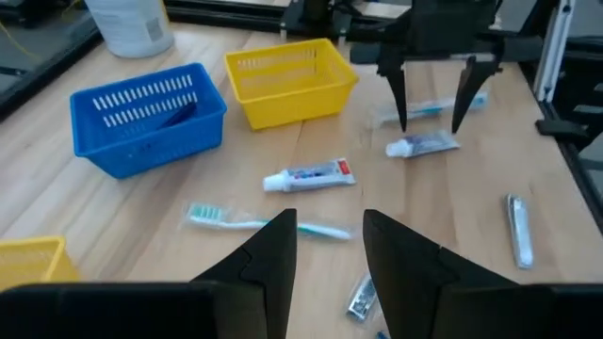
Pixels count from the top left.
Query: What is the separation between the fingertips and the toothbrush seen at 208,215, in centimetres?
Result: 21.9
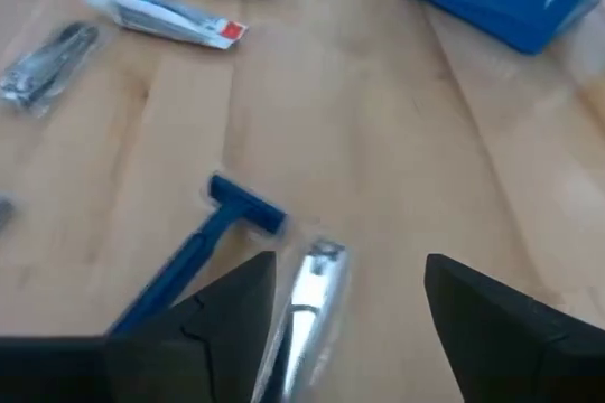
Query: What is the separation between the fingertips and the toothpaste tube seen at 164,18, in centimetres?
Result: 20.9
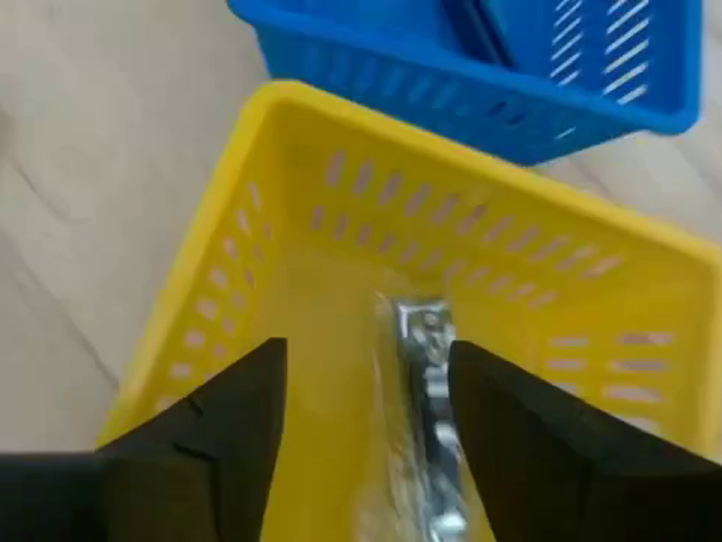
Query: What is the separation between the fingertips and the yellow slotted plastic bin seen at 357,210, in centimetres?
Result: 4.0
